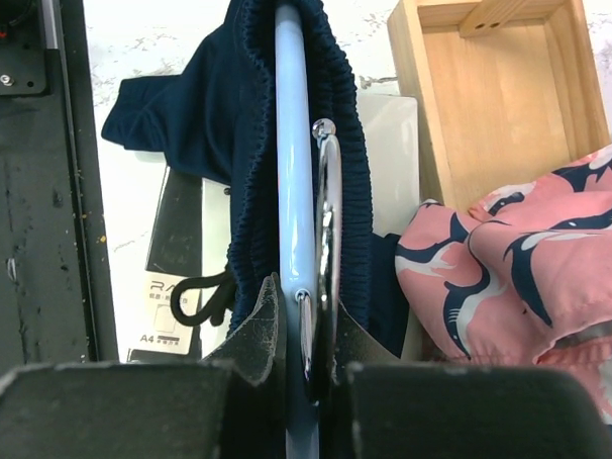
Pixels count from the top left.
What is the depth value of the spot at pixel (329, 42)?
approx. 15.6 cm
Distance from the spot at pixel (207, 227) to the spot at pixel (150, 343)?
approx. 13.2 cm
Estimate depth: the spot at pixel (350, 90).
approx. 16.7 cm
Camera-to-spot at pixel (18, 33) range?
approx. 41.4 cm
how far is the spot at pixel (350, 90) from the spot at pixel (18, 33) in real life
approx. 42.8 cm
